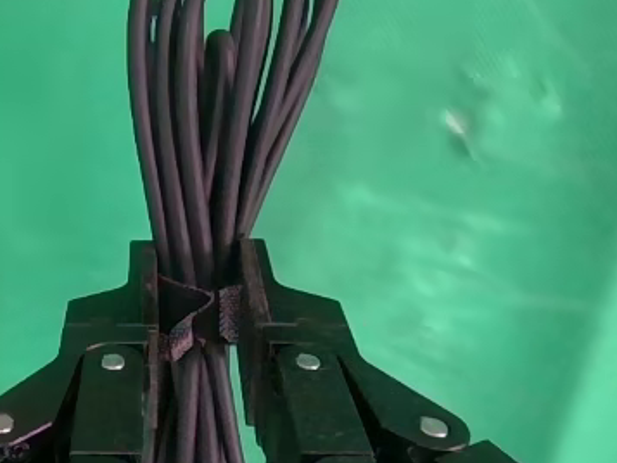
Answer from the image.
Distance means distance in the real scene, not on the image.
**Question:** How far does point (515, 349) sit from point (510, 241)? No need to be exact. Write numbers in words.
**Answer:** Four centimetres.

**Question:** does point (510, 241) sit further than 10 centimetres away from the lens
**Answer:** Yes.

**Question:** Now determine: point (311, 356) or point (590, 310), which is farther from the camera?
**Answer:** Point (590, 310).

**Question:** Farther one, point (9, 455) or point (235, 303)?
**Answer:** Point (235, 303).

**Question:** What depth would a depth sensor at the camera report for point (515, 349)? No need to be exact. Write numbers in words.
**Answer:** Twenty-six centimetres.

